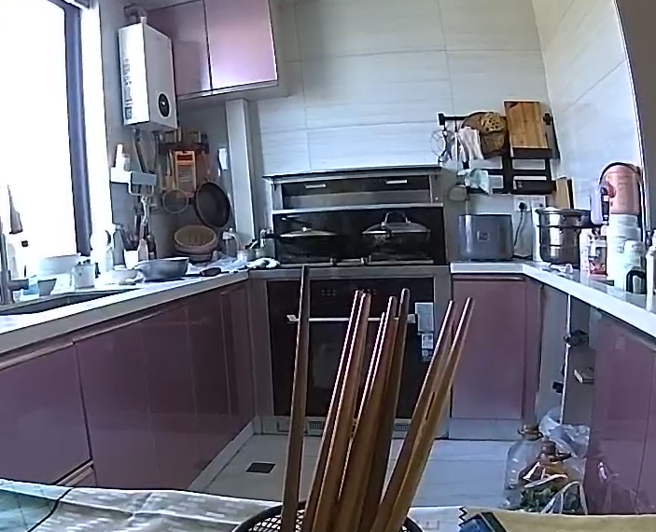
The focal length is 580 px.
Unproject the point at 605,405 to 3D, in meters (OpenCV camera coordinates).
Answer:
(0.685, 0.303, 1.248)

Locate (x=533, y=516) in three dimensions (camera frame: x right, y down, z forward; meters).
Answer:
(0.168, 0.185, 0.397)

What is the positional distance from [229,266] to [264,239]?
40.4 cm

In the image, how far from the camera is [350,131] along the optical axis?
3.034m

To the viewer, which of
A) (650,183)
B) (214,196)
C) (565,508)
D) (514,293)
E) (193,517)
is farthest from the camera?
(214,196)

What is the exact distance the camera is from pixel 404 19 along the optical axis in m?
2.952

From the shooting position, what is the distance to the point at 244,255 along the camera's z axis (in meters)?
2.875

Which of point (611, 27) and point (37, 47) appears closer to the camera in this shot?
point (611, 27)

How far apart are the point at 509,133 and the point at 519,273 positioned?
86.1 centimetres

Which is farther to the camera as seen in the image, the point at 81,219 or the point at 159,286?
the point at 81,219

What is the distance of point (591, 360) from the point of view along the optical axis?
5.485 ft

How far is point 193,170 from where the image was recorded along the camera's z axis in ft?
9.876

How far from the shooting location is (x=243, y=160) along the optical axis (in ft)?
10.076

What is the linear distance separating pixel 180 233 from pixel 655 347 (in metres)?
2.474

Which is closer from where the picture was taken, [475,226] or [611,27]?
[611,27]

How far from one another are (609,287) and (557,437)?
51.8 cm

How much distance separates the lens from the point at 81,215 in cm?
247.4

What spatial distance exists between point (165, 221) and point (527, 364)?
190.4 centimetres

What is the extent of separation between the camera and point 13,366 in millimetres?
1009

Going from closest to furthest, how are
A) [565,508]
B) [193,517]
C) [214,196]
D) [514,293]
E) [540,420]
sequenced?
[193,517]
[565,508]
[540,420]
[514,293]
[214,196]

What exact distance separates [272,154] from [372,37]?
872 mm

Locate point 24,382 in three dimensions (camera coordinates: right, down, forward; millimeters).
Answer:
(-621, 229, 1044)

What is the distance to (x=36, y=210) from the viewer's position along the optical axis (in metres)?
2.181
